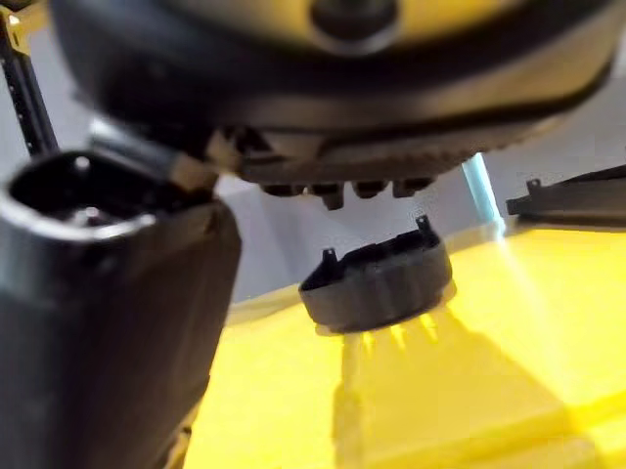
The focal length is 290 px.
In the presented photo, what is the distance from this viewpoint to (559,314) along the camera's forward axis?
160 mm

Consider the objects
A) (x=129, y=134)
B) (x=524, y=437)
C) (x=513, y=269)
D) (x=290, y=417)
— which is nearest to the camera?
(x=129, y=134)

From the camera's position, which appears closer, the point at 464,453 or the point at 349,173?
the point at 349,173

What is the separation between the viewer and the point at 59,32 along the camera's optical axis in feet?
0.15

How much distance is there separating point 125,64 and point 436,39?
1.89 inches

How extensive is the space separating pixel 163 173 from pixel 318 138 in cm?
3.0

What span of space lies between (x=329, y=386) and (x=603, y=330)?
132mm

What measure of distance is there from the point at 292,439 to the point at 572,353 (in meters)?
0.13

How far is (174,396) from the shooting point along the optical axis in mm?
63

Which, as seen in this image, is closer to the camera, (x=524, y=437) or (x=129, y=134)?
(x=129, y=134)

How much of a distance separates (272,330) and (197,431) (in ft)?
0.46

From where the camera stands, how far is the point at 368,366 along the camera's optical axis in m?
0.17

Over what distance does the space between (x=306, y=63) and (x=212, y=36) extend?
0.01 metres

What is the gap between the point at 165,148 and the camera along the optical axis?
2.23 inches

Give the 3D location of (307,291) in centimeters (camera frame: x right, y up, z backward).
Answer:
(-1.0, -3.9, -23.2)

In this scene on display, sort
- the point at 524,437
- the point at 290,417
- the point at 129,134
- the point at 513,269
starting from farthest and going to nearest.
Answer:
the point at 513,269
the point at 290,417
the point at 524,437
the point at 129,134

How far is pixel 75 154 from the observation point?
0.05 meters

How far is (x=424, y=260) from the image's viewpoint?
0.20 meters

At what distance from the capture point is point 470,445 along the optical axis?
0.332ft

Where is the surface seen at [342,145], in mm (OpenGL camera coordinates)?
(4, 19, -57)

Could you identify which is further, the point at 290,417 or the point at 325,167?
the point at 290,417

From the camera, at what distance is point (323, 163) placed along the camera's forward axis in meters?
0.06

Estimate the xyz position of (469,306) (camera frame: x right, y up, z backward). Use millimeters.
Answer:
(100, -44, -202)
